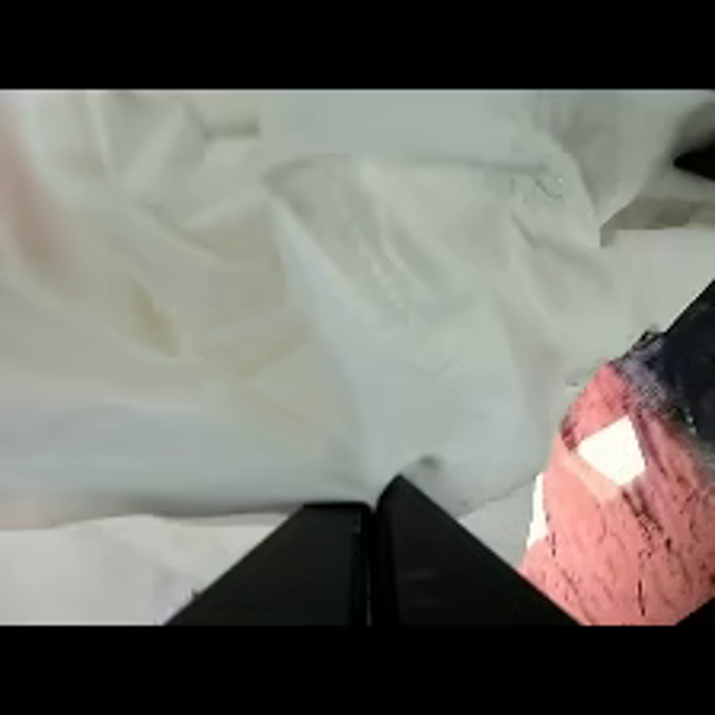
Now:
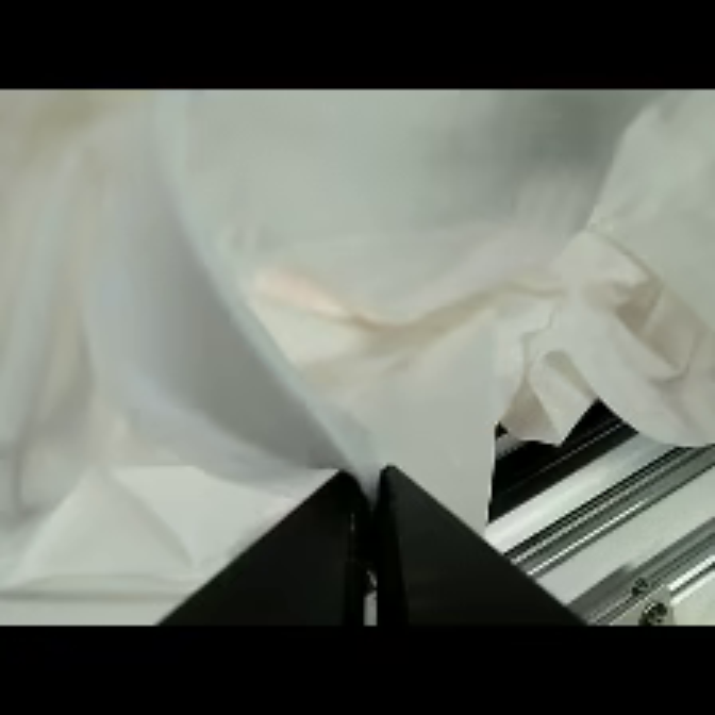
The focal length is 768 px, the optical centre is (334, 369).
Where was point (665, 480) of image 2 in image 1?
out of view
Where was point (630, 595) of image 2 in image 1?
out of view
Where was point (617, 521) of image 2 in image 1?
out of view
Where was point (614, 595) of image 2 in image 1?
out of view
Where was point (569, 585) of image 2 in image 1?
out of view
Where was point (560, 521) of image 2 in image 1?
out of view
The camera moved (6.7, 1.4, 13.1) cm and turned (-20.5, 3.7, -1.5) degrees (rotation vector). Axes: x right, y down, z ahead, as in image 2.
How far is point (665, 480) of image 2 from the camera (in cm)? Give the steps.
In image 1: out of view, so can't triangulate
Depth ≈ 47.2 cm
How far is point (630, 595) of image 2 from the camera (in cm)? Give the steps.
In image 1: out of view, so can't triangulate
Depth ≈ 47.0 cm
